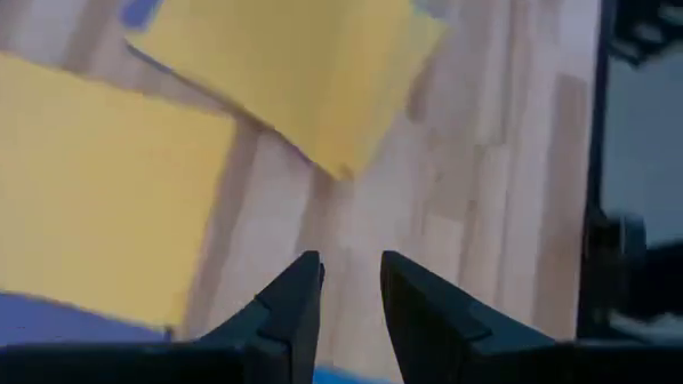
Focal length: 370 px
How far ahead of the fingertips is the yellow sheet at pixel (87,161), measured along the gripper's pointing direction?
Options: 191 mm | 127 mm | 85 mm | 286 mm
286 mm
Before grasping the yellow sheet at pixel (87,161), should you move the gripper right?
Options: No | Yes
No
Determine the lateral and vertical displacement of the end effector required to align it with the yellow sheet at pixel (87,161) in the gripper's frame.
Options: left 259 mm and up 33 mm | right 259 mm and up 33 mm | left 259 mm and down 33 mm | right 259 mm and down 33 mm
left 259 mm and down 33 mm
